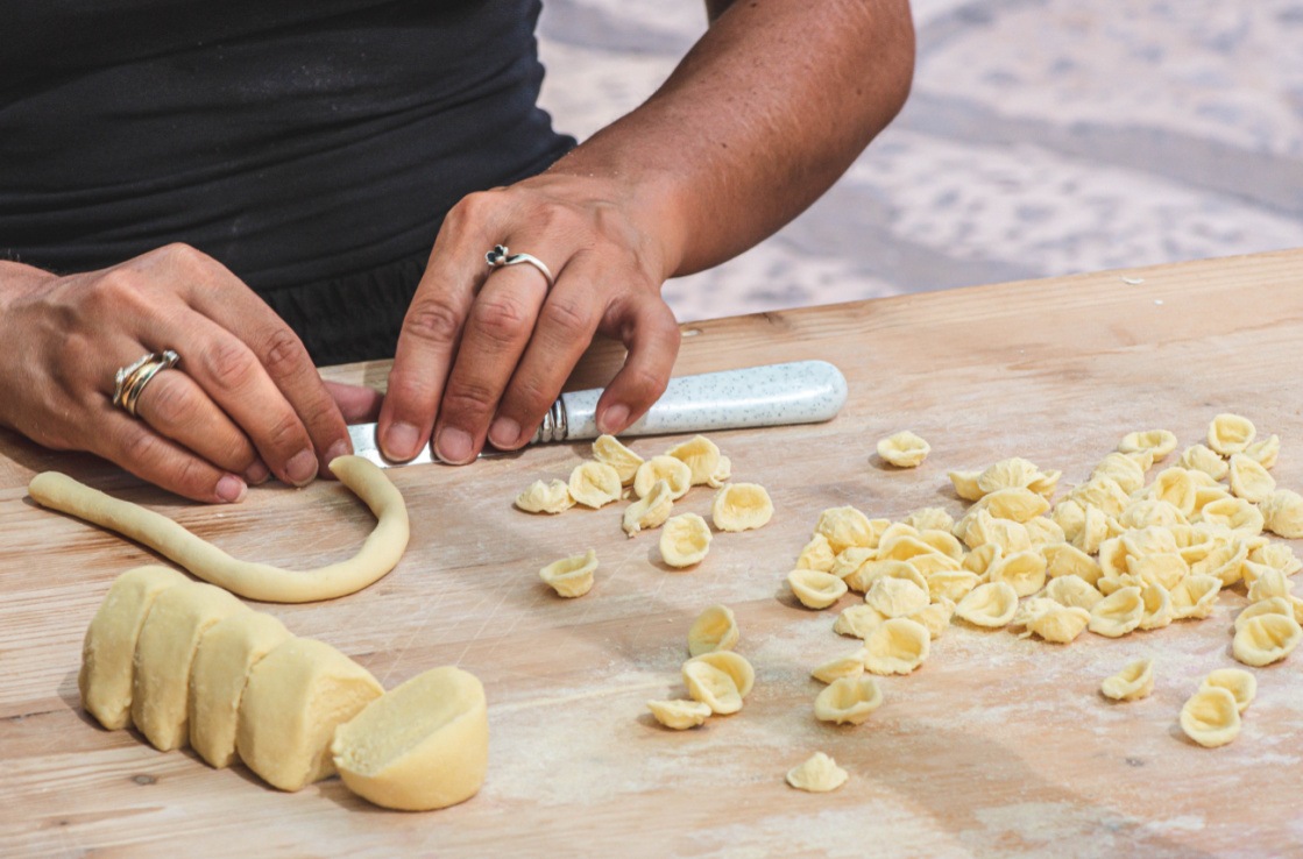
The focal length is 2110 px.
* **estimated depth of the dough rope (centimetres):** 70.3
* **depth of the knife (centimetres):** 79.4
* **depth reading for the surface at column 462, row 477 (centimetres):** 77.3
* **depth to the surface at column 618, row 495 (centimetres):** 75.6
* **line length the surface at column 505, row 489 to the knife located at column 680, row 407 (centimetres):** 7.6
